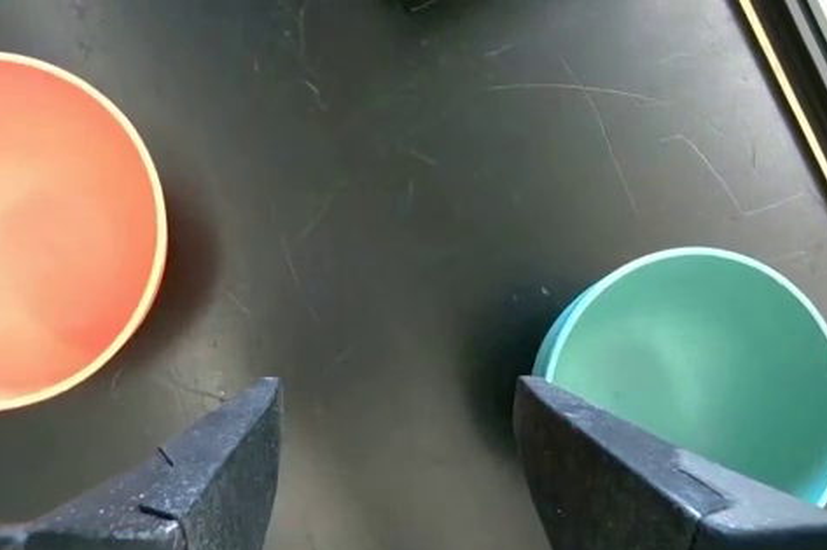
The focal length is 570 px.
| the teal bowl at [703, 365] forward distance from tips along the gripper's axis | 7.5 in |
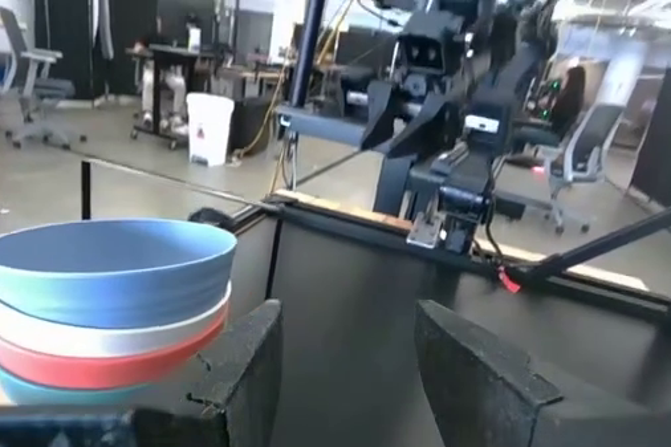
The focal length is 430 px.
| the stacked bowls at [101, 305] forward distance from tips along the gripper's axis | 3.7 in |
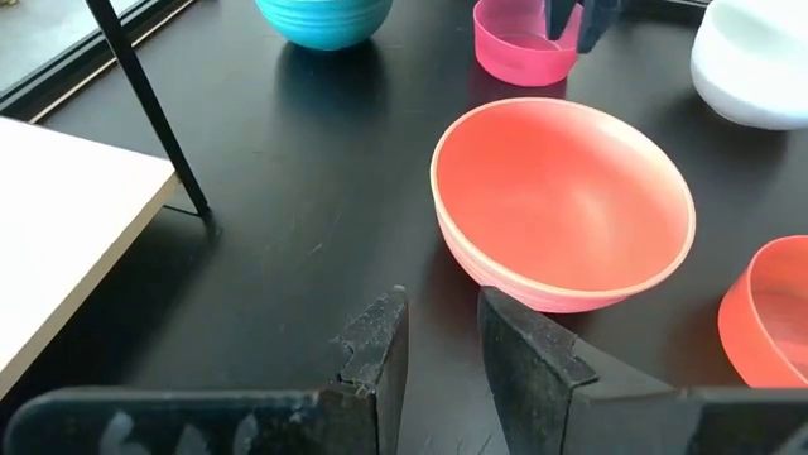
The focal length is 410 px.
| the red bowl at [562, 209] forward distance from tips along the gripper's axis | 7.8 in |
